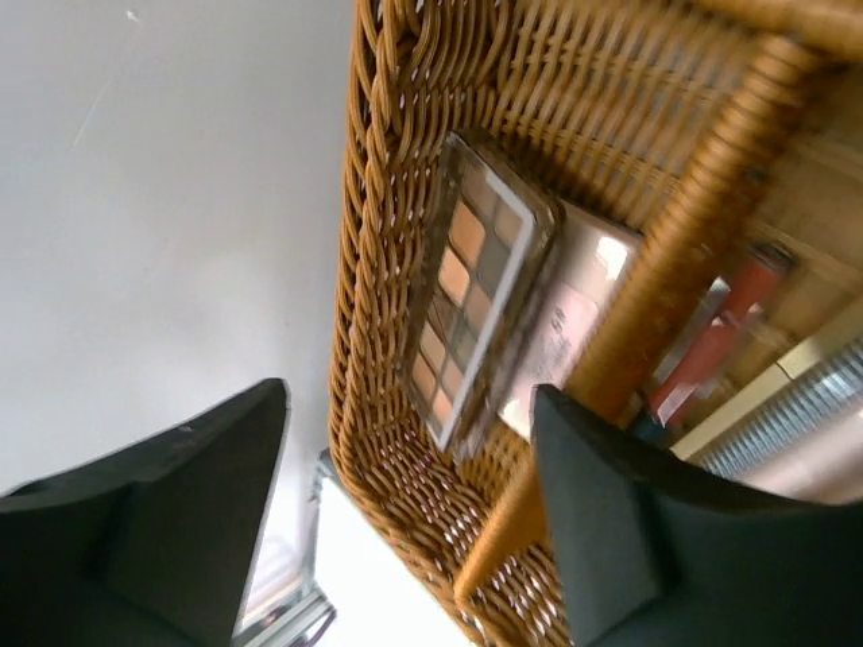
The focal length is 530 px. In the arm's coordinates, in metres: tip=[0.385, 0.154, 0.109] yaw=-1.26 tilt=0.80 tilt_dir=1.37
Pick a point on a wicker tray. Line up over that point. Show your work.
Wicker tray: at (657, 111)
Going straight down, the gripper lands at: (537, 309)
Gap right in the image: about 0.025 m
Gap up in the image: about 0.069 m
Image right, in the arm's axes = (cos(yaw), sin(yaw)) = (cos(-1.26), sin(-1.26)) = (0.306, -0.952)
Image up, in the arm's axes = (-sin(yaw), cos(yaw)) = (0.952, 0.306)
Move = gap right * image right + gap up * image up = 0.025 * (0.306, -0.952) + 0.069 * (0.952, 0.306) = (0.073, -0.003) m
Goal = tip + move = (0.385, 0.154) + (0.073, -0.003) = (0.458, 0.151) m
Distance to move = sqrt(0.073^2 + (-0.003)^2) = 0.073 m
Lined up before the move (within 0.02 m)? 0.073 >= 0.02, so no
